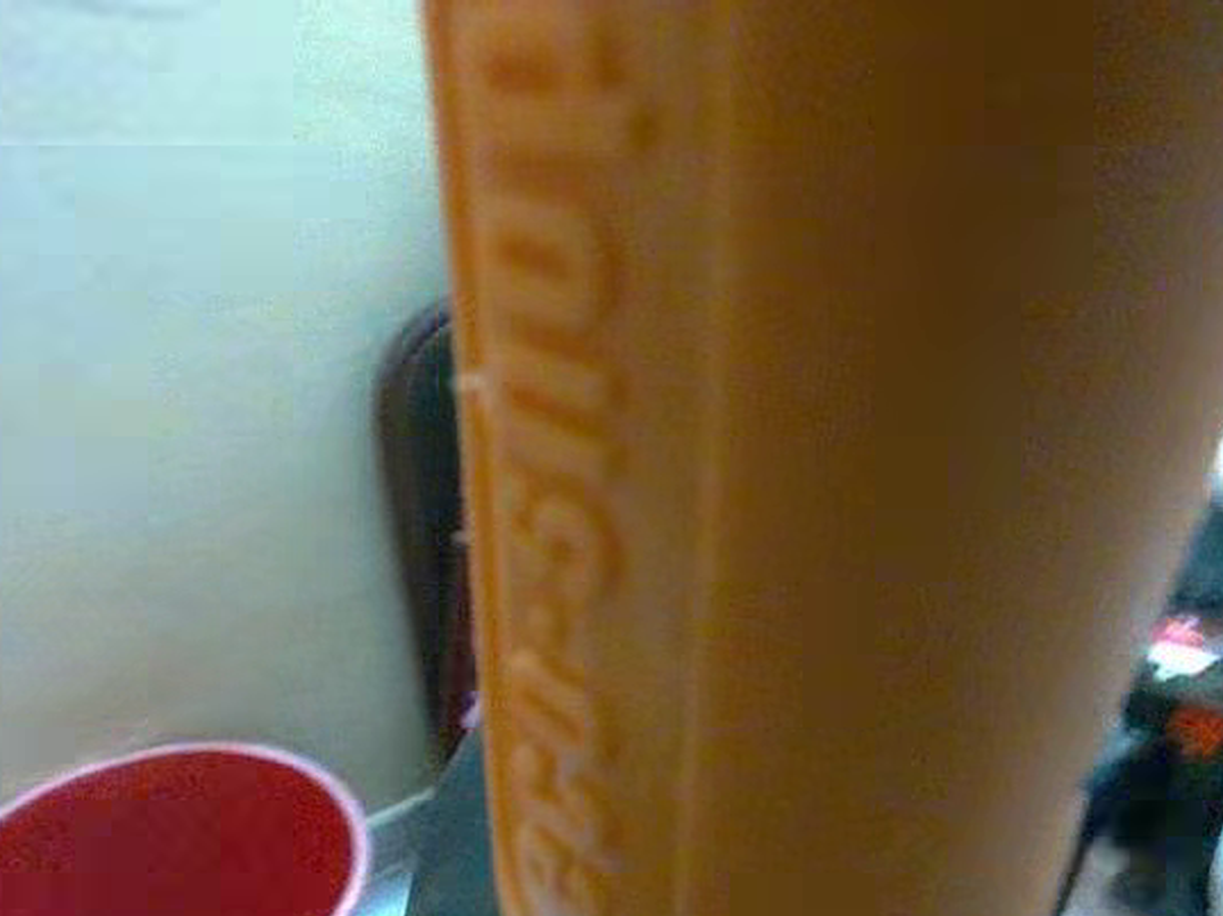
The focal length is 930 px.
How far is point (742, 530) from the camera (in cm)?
4.7
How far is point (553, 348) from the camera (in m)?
0.049
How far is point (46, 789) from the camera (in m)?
0.720
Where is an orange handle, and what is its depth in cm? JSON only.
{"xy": [812, 523], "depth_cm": 4.6}
